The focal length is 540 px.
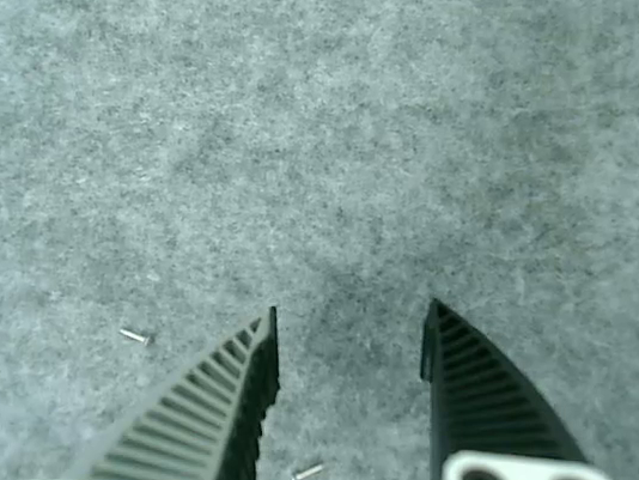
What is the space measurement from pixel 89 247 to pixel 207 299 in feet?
0.118

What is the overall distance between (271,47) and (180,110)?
0.032m

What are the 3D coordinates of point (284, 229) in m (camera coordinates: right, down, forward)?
(-0.010, -0.003, 0.154)

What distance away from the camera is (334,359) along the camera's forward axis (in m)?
0.152

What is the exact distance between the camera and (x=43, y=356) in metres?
0.152

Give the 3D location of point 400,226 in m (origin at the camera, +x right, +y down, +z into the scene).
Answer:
(0.023, -0.004, 0.154)

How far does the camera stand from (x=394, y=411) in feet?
0.498

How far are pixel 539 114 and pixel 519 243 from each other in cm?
3.8

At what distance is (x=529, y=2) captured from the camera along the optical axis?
158mm

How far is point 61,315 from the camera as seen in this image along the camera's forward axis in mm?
152

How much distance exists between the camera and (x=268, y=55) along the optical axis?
156 millimetres

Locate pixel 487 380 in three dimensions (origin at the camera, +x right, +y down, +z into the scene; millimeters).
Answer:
(28, 23, 90)

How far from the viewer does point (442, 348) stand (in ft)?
0.324

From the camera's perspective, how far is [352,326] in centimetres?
15.3

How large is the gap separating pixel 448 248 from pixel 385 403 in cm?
4.7

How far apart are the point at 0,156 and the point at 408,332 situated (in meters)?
0.125

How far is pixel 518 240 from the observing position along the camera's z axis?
155 millimetres

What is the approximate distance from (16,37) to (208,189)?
0.070 m
